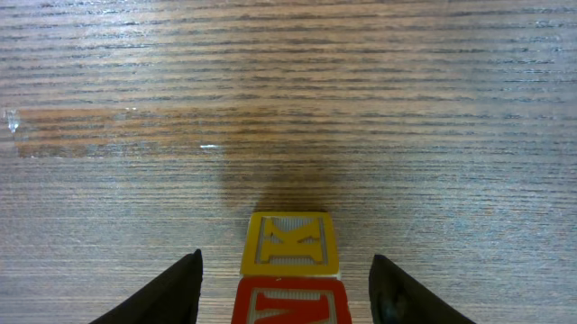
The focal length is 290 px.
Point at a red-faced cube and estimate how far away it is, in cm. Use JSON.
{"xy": [277, 301], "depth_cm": 7.8}
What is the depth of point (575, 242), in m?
0.113
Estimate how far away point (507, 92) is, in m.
0.087
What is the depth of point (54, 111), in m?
0.095
